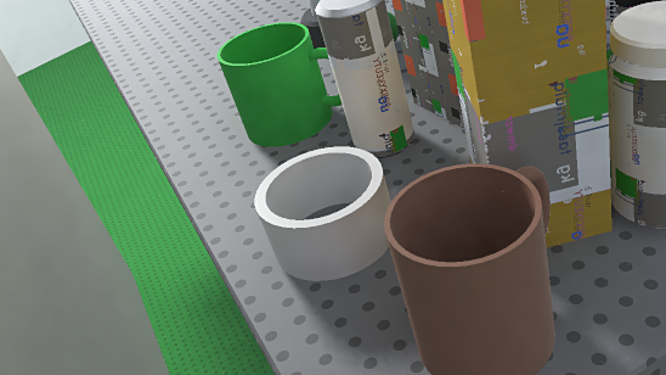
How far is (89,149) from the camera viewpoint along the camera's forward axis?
2.463 metres

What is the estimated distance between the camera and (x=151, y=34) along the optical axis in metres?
0.955

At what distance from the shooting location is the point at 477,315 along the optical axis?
0.327 meters

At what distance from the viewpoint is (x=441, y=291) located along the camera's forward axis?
1.061 feet

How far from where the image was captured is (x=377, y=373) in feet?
1.294

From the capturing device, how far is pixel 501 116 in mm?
376

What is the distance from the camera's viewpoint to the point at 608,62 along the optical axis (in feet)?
1.254

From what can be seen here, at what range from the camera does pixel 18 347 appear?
57.2 centimetres
